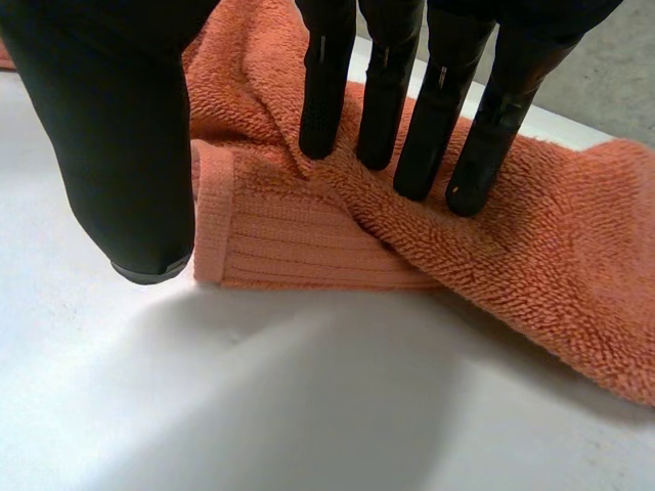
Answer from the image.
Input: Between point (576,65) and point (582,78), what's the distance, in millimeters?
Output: About 19 millimetres
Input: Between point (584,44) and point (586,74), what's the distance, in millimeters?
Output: About 38 millimetres
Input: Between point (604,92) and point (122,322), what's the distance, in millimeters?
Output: About 647 millimetres
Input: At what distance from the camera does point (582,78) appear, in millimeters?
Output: About 551 millimetres
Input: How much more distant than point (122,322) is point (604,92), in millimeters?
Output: About 405 millimetres
